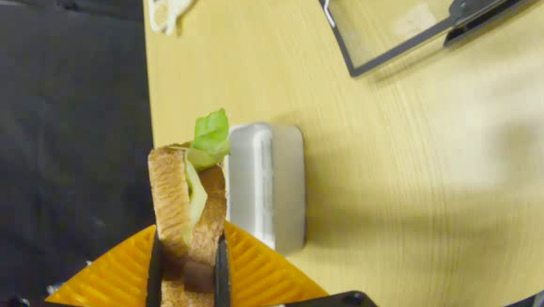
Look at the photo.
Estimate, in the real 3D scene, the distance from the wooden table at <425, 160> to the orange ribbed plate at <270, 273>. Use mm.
roughly 181 mm
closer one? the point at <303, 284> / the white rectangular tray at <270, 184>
the point at <303, 284>
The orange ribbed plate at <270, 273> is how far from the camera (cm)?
roughly 10.7 cm
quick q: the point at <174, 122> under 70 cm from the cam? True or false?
true
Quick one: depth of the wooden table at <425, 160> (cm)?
roughly 22.9 cm
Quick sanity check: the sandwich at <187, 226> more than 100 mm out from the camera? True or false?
true
